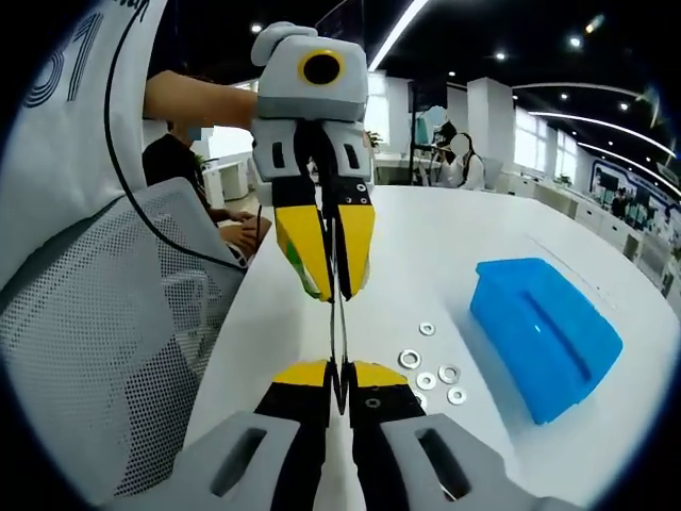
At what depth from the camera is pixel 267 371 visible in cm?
15.6

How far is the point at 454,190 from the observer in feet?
2.489

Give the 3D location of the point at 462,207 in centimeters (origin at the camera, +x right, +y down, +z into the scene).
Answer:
(33.4, -15.0, 55.5)

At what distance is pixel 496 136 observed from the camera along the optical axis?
9.672ft

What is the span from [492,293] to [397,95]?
4.700 metres

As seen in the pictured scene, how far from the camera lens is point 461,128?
12.007 ft

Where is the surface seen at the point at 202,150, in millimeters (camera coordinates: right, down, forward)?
(-3007, -2359, 3716)

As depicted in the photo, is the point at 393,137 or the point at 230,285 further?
the point at 393,137

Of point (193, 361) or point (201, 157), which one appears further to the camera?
point (201, 157)

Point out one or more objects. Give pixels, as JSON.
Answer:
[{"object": "tweezers", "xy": [339, 318]}]

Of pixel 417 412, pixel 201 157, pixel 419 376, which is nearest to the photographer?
pixel 417 412

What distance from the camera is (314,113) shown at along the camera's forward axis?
0.132 meters

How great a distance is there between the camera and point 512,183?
8.759ft

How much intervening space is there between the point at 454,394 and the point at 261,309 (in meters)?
0.197

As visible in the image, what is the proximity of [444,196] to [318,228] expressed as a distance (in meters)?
0.676

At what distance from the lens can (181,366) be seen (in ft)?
0.530

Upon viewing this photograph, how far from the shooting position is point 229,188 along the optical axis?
361.5 centimetres

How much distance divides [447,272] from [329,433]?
241mm
